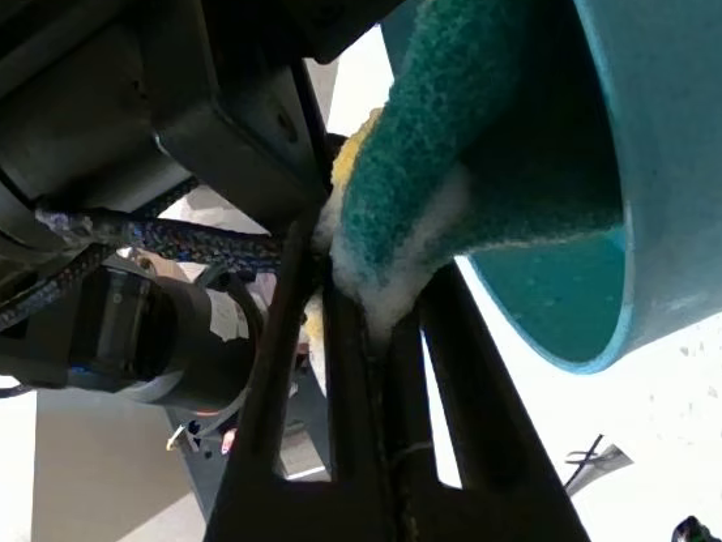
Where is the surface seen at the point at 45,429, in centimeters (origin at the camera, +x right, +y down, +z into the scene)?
(-57.2, 28.6, 148.4)

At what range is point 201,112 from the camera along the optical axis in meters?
0.15

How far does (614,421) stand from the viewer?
0.34 meters

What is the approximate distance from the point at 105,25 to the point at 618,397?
9.82 inches

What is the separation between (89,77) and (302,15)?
0.05 meters

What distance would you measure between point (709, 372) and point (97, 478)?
4.955 feet

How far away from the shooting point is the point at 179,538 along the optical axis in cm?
174.7

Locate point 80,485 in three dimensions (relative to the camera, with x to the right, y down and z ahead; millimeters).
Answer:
(-540, 412, 1583)

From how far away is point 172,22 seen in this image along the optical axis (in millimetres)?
158

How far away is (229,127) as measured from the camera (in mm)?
155

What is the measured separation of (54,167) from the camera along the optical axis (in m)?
0.18

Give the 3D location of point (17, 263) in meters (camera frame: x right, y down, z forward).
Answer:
(-0.088, -0.002, 0.209)

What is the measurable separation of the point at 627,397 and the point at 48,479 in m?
1.41

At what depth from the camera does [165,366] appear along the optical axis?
1.683 ft

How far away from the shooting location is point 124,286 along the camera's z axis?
0.48 metres

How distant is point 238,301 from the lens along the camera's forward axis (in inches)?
22.84
